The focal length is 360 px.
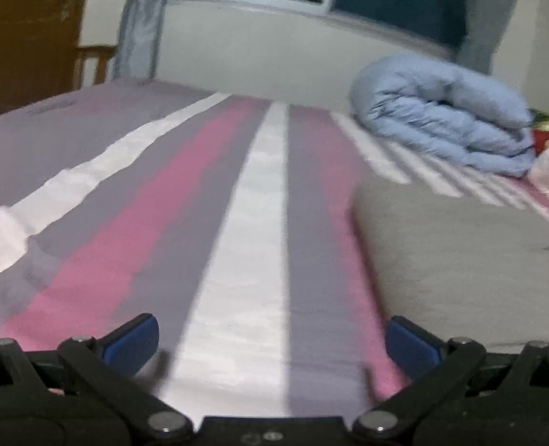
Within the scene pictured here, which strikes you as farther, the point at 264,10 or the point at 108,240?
the point at 264,10

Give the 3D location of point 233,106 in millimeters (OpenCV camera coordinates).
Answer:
(-110, -314, 927)

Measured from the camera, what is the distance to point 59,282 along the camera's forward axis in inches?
7.89

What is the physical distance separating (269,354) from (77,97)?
0.823 m

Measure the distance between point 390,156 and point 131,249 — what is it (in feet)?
1.915

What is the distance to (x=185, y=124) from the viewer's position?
64.0cm

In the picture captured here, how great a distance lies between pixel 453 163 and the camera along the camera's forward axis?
2.711 ft

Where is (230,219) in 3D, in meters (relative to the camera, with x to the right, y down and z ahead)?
(-0.040, -0.004, 0.322)

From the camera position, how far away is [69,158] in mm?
397

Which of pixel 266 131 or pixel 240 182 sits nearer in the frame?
pixel 240 182

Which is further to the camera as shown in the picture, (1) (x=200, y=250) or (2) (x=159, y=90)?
(2) (x=159, y=90)

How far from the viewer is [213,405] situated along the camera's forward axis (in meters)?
0.147

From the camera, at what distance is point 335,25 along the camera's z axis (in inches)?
61.46

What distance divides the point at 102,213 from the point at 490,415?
1.016 feet

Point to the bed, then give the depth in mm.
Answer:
(100, 214), 287 mm

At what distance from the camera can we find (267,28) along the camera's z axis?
1555 mm

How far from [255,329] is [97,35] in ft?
6.153

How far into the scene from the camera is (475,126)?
850mm
